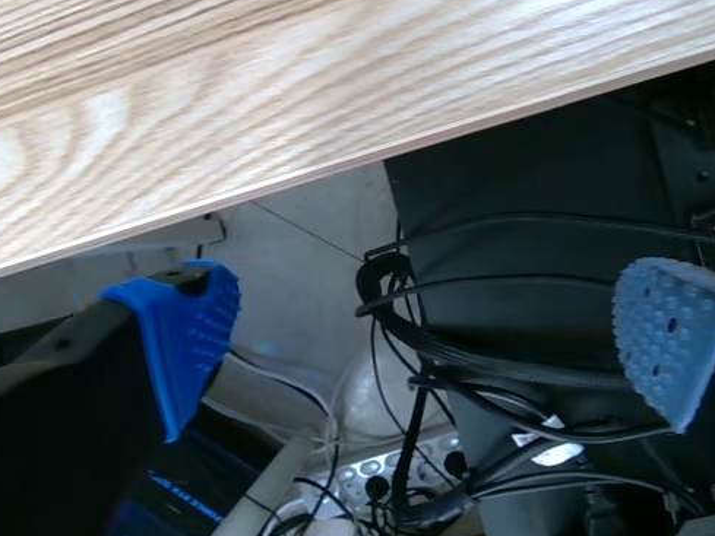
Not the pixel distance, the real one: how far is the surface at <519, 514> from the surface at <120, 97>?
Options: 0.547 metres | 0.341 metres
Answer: 0.341 metres
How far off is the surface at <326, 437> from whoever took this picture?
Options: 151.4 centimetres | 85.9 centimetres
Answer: 85.9 centimetres
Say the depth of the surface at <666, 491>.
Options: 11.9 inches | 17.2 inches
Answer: 11.9 inches
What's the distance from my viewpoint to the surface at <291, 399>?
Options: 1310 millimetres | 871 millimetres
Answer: 871 millimetres
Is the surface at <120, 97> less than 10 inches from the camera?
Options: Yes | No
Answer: Yes
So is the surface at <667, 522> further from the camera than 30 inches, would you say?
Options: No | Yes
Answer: No
